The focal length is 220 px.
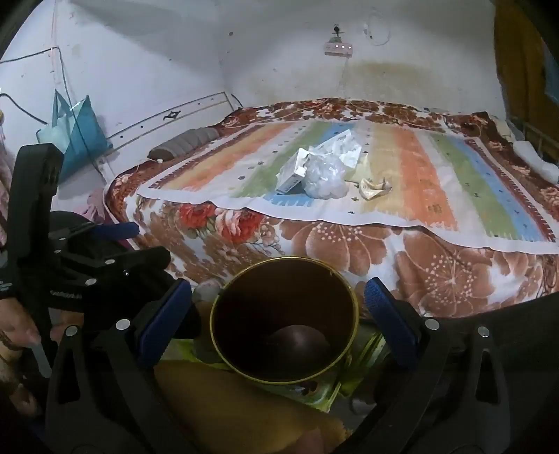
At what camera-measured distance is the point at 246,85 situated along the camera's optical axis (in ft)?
4.847

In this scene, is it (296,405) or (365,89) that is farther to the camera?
(365,89)

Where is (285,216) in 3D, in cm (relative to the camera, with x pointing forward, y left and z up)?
(43.2, -1.7, 1.0)

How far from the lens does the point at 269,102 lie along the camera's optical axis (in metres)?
1.500

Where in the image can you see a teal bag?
(75, 129)

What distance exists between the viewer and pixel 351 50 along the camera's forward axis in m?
0.982

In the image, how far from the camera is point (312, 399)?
38.2 cm

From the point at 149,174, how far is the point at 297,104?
108.3cm

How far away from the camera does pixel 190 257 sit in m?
0.648

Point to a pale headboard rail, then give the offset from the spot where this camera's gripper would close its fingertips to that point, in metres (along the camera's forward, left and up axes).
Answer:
(168, 119), offset (1.021, 0.708, 0.697)

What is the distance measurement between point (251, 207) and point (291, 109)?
1.125 m

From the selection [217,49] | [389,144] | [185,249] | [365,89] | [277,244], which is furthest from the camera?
[217,49]

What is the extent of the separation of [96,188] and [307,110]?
4.375 feet

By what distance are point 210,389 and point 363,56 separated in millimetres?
1631

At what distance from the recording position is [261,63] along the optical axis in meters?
1.306

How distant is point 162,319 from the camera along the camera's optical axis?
0.078 meters

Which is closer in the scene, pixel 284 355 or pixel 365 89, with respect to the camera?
pixel 284 355

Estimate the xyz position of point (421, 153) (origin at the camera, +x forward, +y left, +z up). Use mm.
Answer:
(615, -517, 242)

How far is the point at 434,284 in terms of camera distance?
282 millimetres
